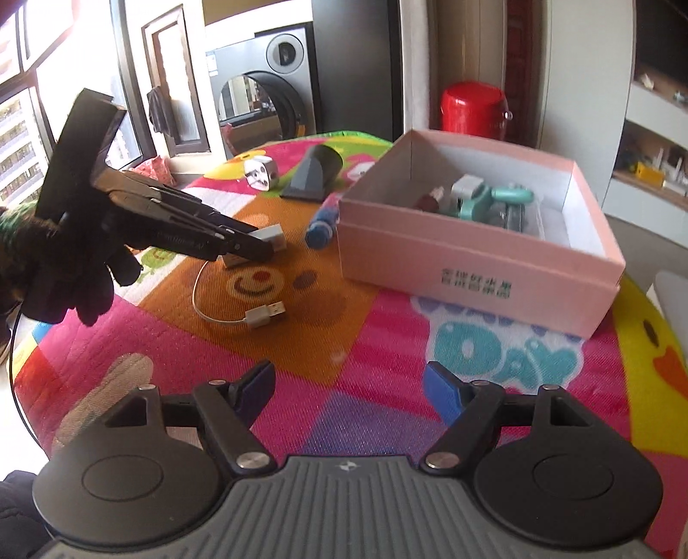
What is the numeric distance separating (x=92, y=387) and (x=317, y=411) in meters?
0.181

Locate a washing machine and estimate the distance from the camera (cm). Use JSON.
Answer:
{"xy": [267, 94], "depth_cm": 106.7}

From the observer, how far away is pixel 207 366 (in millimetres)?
199

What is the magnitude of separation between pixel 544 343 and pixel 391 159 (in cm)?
21.3

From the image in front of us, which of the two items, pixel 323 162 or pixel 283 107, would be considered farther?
pixel 283 107

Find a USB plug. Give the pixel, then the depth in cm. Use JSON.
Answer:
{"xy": [264, 316], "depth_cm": 22.0}

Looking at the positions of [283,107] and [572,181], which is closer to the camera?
[572,181]

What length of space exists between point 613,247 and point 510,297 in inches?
3.46

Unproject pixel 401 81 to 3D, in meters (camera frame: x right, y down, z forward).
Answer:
(0.199, -0.794, 1.001)

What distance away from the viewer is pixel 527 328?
7.95 inches

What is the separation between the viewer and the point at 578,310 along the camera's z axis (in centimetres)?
17.8

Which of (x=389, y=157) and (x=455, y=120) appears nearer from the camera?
(x=389, y=157)

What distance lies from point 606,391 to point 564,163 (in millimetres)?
248

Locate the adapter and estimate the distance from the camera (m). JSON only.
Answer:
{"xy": [269, 239], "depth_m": 0.269}

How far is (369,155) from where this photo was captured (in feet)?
1.450

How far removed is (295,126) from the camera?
1251mm

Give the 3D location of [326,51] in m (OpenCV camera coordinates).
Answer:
(-0.087, -0.961, 1.010)

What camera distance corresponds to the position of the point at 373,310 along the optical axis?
22.7cm

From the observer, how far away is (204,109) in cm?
142.9

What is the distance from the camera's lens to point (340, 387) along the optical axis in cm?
18.4
